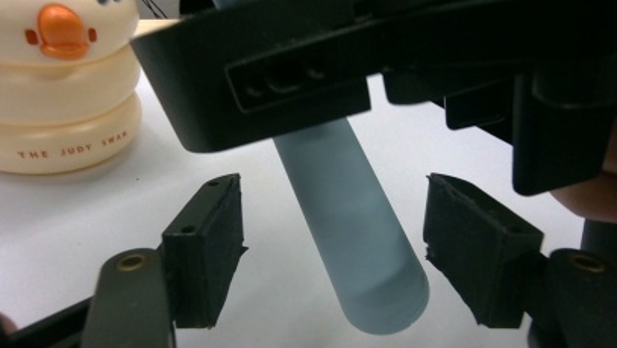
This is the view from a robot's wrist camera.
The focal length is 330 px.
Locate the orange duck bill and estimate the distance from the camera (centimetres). 61,31, 13.8 cm
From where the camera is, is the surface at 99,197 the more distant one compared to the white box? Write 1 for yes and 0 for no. The camera can't see the white box from here.
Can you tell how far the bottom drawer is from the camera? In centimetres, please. The camera can't see the bottom drawer from here.
